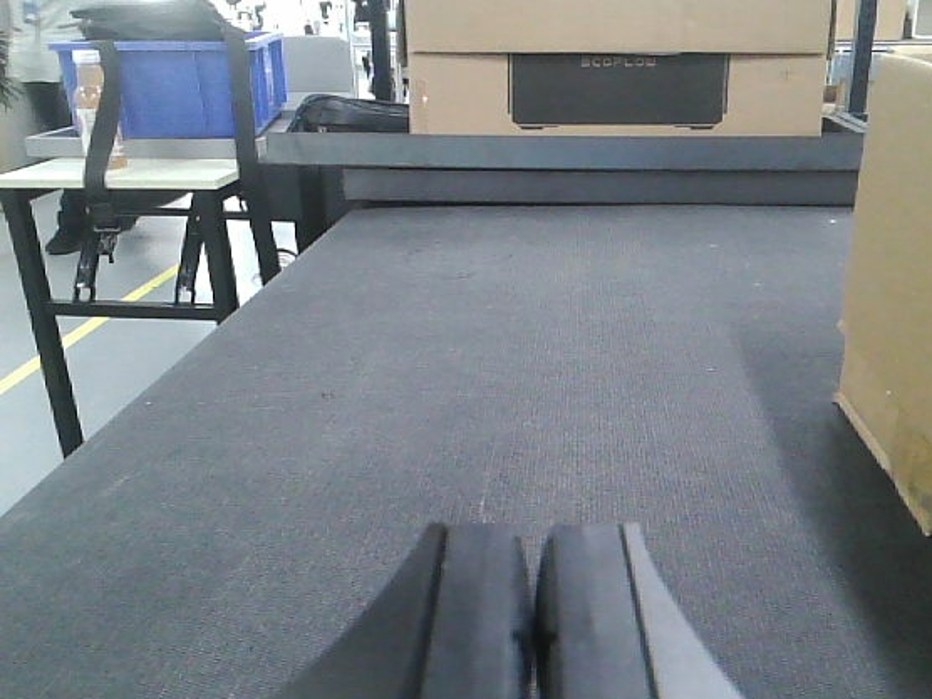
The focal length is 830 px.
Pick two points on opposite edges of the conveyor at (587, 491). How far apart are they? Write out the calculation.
True span ≈ 44.1 cm
Edge pixels: (32, 491), (894, 491)
Apparent span = 894 − 32 = 862 px
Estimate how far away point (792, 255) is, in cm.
81.5
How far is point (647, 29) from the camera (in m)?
0.994
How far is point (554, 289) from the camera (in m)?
0.732
